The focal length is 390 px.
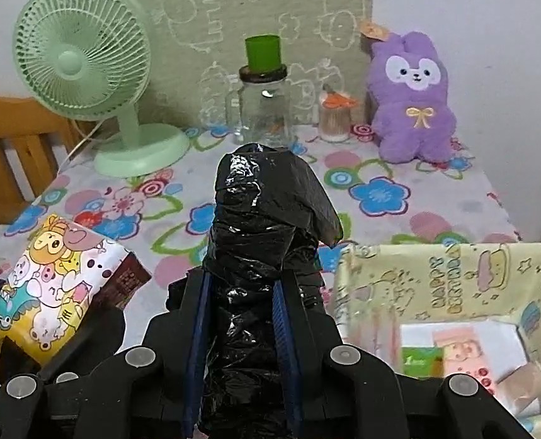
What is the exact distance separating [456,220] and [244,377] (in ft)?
1.390

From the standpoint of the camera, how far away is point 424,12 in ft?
1.832

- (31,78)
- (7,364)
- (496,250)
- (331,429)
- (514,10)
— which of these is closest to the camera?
(331,429)

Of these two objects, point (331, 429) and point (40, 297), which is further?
point (40, 297)

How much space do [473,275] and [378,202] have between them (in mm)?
224

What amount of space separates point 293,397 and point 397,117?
0.538 metres

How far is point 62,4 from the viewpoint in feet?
1.272

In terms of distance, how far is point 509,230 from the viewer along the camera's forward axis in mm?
428

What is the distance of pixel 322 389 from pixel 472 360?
262 millimetres

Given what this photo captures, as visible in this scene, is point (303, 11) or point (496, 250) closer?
point (496, 250)

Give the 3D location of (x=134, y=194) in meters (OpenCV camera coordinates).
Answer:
(-0.201, -0.035, 0.549)

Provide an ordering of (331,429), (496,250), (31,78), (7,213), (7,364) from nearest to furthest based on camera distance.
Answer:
(331,429), (7,364), (496,250), (31,78), (7,213)

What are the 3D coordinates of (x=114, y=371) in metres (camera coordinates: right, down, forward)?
(-0.032, 0.033, 0.073)

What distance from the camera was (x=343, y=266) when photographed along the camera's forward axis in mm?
271

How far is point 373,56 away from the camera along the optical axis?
58.1 cm

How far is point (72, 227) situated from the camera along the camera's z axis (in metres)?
0.138

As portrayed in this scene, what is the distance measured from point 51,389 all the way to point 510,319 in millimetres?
366

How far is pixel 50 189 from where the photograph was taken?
1.896 feet

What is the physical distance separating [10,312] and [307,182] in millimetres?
119

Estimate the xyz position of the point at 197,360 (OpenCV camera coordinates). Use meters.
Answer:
(-0.016, 0.032, 0.083)

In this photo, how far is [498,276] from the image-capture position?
280 mm

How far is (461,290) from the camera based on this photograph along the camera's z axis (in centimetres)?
29.2

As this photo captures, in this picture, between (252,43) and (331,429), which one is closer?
(331,429)
